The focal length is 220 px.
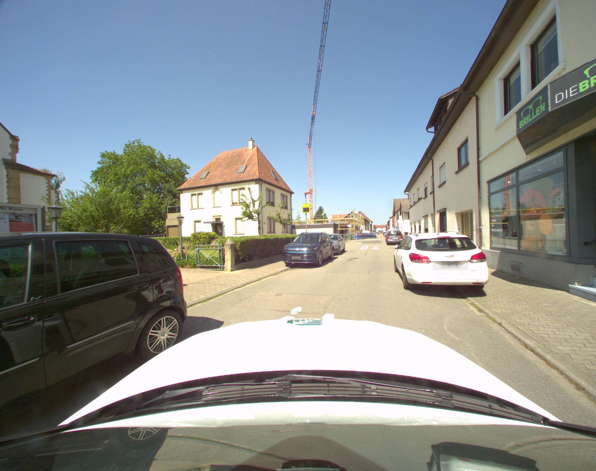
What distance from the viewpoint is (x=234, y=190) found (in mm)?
26610

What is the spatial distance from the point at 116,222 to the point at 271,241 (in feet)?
30.7

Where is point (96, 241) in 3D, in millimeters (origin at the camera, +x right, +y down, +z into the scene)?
(-2276, 84, 2467)

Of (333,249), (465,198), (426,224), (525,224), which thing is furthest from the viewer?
(426,224)

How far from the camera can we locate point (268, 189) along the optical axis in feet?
90.3

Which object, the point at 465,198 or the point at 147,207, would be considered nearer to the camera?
the point at 465,198

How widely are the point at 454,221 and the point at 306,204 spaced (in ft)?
33.0

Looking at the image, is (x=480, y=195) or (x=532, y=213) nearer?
(x=532, y=213)

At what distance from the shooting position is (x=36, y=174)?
2501 cm

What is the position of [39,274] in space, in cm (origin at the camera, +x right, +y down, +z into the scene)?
(-226, 35, 192)

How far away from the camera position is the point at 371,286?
6.42 metres

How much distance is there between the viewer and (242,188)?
26.3 metres

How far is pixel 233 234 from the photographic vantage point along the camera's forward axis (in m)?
26.5

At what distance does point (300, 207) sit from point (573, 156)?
14.6 metres

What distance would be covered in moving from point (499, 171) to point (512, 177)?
0.87m

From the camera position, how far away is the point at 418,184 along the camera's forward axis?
78.7 ft

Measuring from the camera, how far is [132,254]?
2.68m

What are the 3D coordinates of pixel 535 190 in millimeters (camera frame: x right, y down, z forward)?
(7309, -1346, 6972)

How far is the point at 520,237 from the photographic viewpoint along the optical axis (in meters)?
7.09

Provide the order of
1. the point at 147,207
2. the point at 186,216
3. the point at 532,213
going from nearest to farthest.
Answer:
1. the point at 532,213
2. the point at 186,216
3. the point at 147,207

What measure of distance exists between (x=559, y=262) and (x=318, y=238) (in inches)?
334

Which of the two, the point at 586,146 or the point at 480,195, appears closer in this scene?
the point at 586,146

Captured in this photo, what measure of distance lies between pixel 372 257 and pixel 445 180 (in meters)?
6.52
